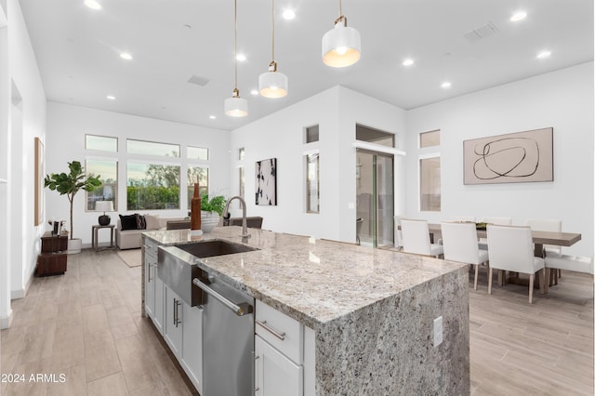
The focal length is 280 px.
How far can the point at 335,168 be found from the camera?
5461 mm

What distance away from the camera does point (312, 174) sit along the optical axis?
611 cm

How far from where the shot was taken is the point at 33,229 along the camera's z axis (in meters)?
4.38

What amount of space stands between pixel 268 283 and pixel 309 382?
390 millimetres

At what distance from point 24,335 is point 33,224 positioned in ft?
8.59

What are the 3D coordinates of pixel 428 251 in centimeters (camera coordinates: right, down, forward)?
(185, 76, 398)

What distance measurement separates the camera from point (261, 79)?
239 cm

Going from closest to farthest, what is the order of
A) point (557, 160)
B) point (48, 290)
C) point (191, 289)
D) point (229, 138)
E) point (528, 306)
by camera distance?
point (191, 289)
point (528, 306)
point (48, 290)
point (557, 160)
point (229, 138)

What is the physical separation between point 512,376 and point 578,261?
235 cm

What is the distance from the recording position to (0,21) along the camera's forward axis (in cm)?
256

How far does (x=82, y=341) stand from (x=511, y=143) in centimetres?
685

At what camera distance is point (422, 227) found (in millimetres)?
3943

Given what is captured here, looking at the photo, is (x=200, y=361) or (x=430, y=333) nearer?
(x=430, y=333)

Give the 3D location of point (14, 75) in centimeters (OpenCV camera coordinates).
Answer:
(-308, -133, 305)

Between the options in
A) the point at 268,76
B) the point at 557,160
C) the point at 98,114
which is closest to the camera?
the point at 268,76

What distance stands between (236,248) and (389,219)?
5380 mm

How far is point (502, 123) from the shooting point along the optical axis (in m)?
5.35

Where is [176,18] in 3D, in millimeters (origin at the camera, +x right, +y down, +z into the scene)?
(-1484, -2200, 3434)

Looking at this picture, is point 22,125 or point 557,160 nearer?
point 22,125

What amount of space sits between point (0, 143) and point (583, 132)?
758 centimetres

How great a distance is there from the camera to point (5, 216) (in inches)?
102

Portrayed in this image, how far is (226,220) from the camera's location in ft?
18.6

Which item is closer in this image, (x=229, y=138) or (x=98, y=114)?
(x=98, y=114)
